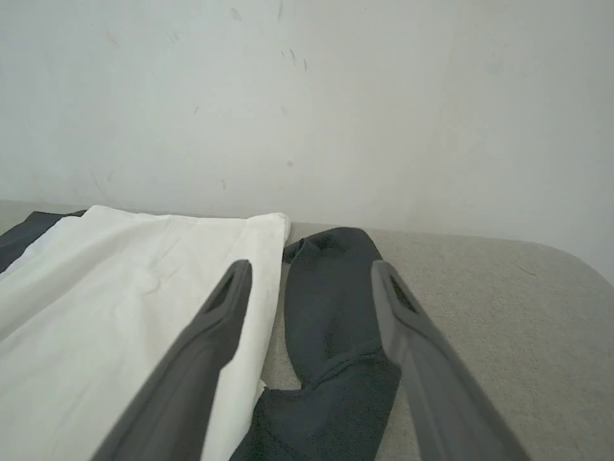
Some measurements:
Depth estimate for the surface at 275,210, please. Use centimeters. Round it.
59 cm

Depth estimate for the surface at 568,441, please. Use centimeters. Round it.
20 cm

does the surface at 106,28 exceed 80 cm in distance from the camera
No

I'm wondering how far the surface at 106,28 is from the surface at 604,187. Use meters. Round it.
0.80 m

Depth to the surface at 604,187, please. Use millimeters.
480 mm

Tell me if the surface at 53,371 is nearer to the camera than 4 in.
No

